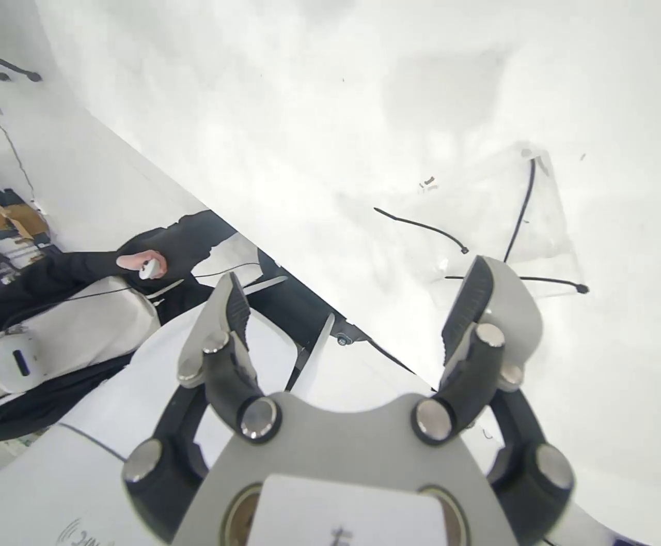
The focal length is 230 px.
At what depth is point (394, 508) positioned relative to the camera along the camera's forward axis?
0.153ft

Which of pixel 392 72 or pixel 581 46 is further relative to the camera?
pixel 392 72

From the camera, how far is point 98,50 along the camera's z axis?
0.849ft

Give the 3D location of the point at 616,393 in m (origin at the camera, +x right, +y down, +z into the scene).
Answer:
(0.239, 0.124, 0.205)

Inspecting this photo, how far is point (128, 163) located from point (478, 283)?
230.3cm

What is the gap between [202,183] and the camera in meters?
0.302

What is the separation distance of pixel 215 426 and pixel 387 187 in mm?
317

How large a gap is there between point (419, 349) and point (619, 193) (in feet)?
0.739

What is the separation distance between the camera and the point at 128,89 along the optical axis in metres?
0.271

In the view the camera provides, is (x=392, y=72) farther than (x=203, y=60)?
No

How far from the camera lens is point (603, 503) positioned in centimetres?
28.3

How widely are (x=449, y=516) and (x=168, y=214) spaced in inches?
87.33

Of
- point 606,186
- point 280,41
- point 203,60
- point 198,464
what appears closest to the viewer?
point 198,464

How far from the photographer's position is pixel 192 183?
31.1 centimetres

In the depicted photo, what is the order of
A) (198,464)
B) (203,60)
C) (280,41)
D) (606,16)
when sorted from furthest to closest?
1. (203,60)
2. (280,41)
3. (606,16)
4. (198,464)

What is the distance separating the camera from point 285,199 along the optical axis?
0.835 ft

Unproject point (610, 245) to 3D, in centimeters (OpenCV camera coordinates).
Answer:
(17.6, -0.6, 15.6)

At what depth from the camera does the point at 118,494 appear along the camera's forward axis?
19.9cm

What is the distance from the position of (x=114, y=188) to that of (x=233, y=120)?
2423mm

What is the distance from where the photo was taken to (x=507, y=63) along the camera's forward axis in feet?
0.438

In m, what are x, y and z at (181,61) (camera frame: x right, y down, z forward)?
(-0.164, -0.187, 0.222)

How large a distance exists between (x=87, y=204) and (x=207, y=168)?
3035 millimetres

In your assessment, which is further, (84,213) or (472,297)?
(84,213)
